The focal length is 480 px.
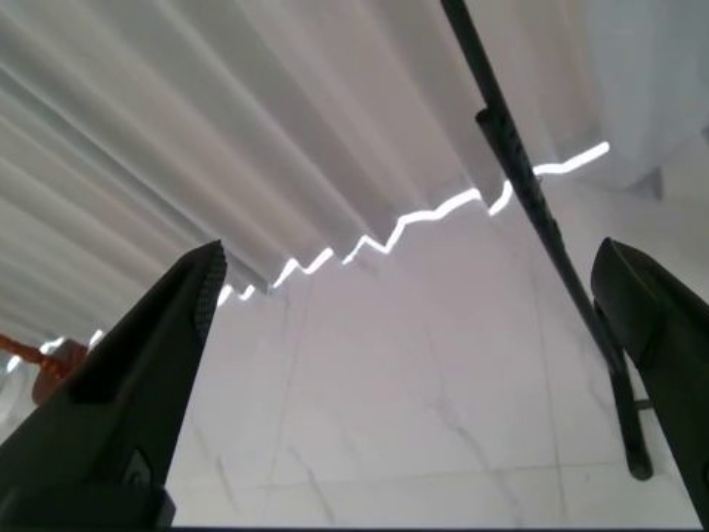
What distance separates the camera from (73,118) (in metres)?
1.286

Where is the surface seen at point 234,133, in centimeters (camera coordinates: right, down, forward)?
(-32.7, -36.1, 131.7)

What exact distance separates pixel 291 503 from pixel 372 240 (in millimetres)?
817

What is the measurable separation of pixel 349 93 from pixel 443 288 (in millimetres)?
583

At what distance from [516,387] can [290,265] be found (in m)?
0.959

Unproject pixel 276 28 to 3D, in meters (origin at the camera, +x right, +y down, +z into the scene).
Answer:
(-0.180, -0.554, 1.117)

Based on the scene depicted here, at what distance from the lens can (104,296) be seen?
6.333 ft

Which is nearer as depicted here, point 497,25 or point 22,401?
point 497,25

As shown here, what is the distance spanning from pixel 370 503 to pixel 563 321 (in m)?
0.608

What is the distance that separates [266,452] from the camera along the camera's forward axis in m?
1.332

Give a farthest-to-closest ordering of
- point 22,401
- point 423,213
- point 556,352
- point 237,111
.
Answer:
point 22,401, point 423,213, point 237,111, point 556,352

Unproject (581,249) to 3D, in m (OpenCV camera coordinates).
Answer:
(0.564, -0.042, 1.164)

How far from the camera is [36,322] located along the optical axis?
6.906ft

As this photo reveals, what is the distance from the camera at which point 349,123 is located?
51.77 inches

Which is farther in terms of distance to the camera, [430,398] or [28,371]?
[28,371]

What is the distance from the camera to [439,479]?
3.360 ft

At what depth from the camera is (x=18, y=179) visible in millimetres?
1481

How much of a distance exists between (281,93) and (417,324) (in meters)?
0.709

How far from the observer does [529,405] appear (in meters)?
1.010

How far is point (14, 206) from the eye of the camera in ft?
5.120

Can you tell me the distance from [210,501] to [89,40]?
122.7 cm

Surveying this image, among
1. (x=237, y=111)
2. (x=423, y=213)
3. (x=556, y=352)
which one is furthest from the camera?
(x=423, y=213)

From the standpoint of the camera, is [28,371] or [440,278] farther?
[28,371]
